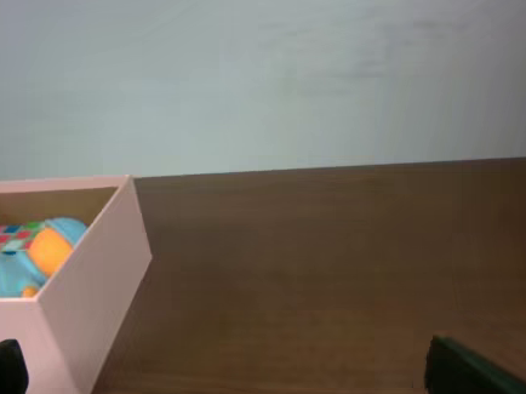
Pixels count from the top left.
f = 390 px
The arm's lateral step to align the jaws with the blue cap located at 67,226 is twelve centimetres to the left.
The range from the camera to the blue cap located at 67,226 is thirty-one centimetres.
